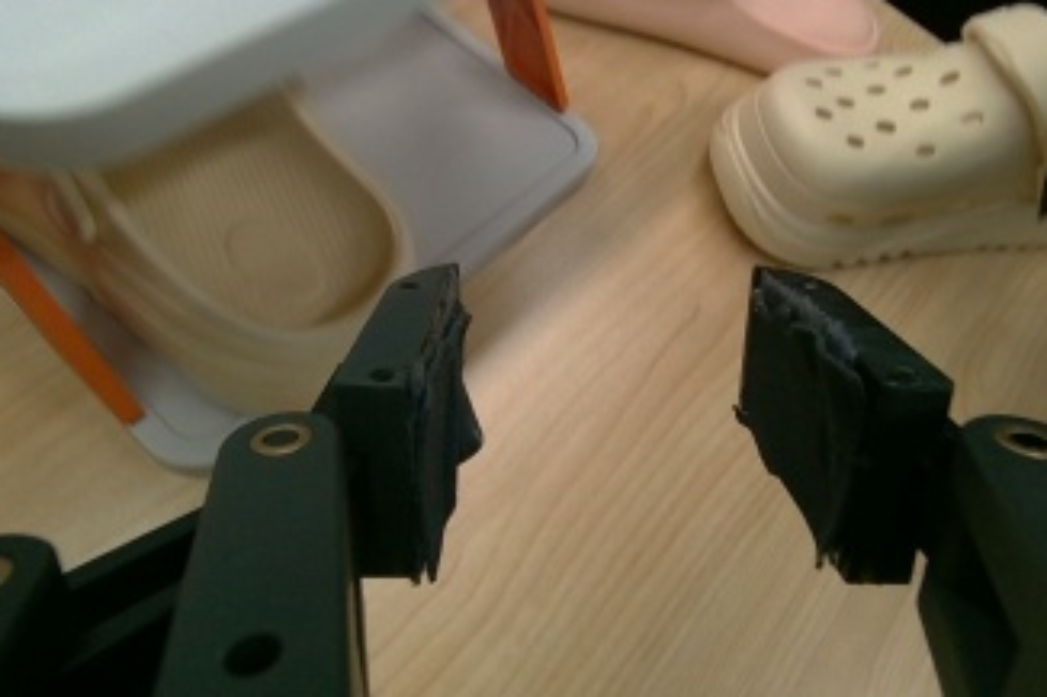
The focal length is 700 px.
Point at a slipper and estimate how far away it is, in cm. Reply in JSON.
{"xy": [884, 155], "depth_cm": 31.2}
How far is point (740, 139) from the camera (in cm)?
33.4
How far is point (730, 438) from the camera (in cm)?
29.6
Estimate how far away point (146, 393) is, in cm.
24.0
